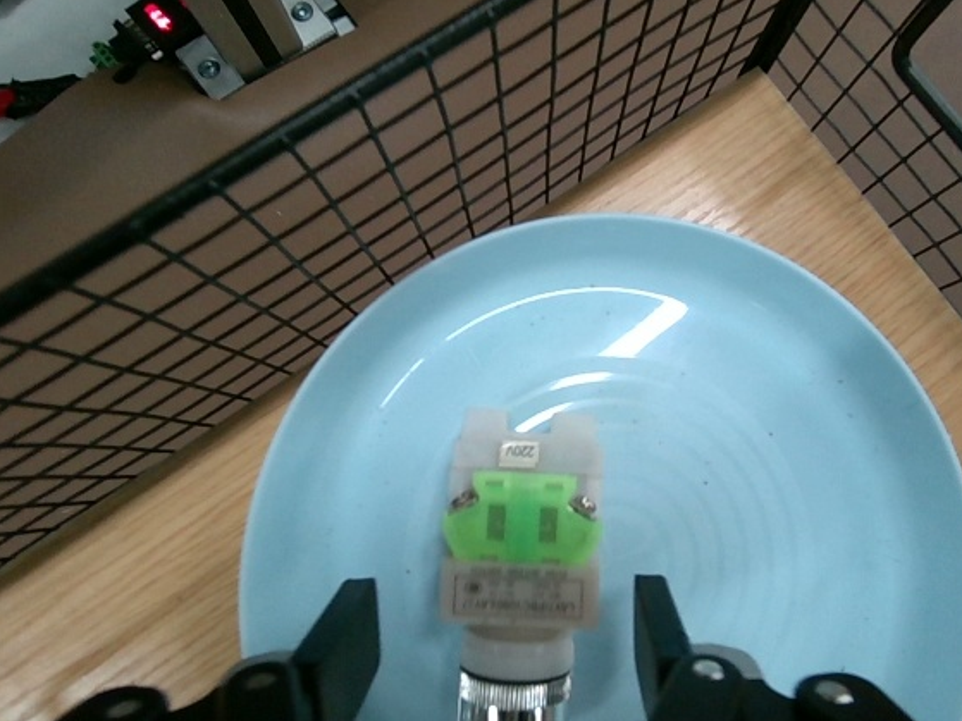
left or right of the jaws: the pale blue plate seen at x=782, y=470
Right
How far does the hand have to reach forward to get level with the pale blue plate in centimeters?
3.4 cm
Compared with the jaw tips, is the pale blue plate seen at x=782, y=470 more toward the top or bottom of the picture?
Top
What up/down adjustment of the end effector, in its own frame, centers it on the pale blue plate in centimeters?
Up by 2.6 cm
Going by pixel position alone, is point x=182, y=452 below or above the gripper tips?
Above
